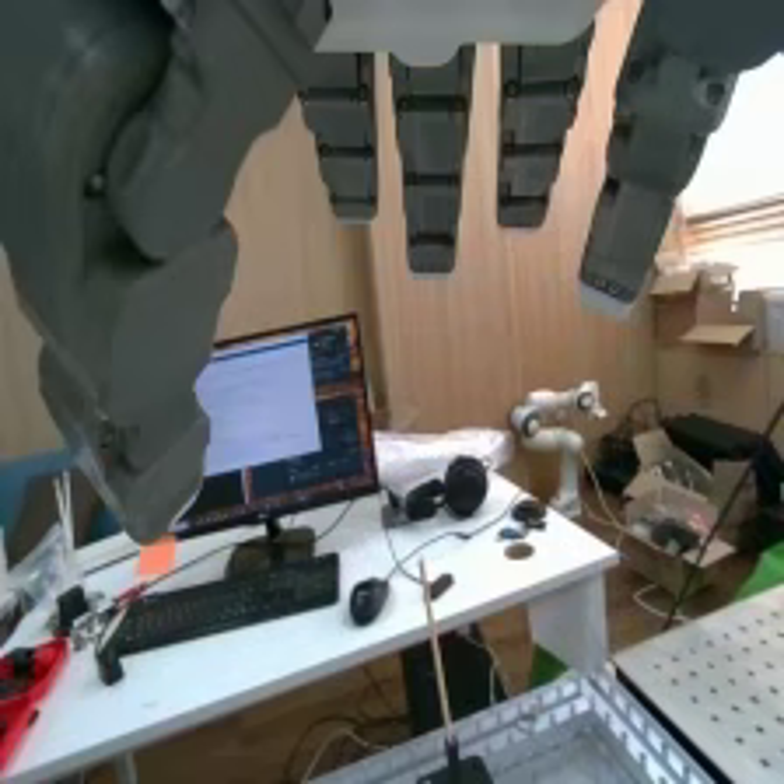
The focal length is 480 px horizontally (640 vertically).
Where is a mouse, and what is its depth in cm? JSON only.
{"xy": [369, 596], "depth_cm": 83.4}
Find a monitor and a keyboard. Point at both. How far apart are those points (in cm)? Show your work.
Monitor: at (288, 411), depth ~ 109.5 cm
Keyboard: at (288, 589), depth ~ 94.3 cm
Offset across the image ~ 26.2 cm
Depth offset = 109.5 - 94.3 = 15.2 cm
Total distance = sqrt(offset across the image**2 + depth offset**2) = sqrt(26.2**2 + 15.2**2) = 30.3 cm
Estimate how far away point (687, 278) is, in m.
2.88
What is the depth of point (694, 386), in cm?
287.7
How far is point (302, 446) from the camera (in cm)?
109.6
